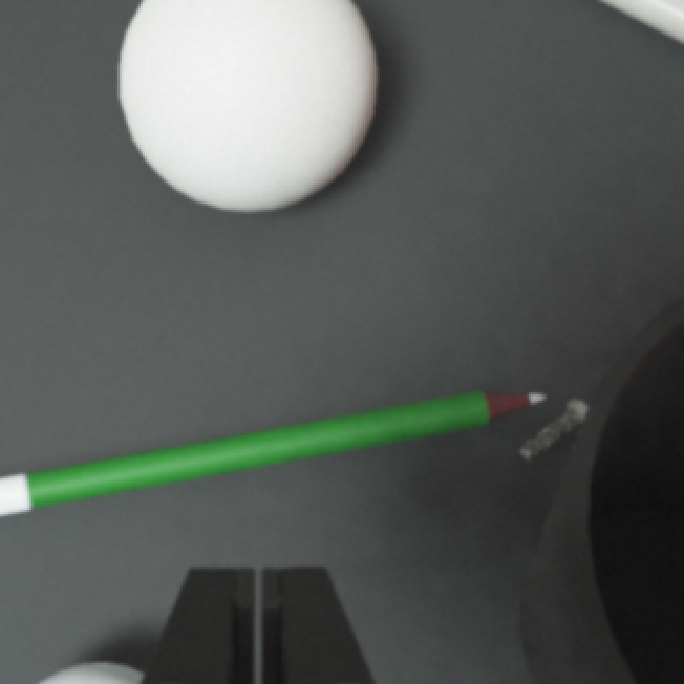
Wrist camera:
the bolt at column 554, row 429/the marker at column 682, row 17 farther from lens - The marker
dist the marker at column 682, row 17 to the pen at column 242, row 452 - 18.1 cm
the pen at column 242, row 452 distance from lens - 24.3 cm
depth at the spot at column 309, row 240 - 27.6 cm
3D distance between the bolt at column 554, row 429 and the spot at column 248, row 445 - 7.7 cm
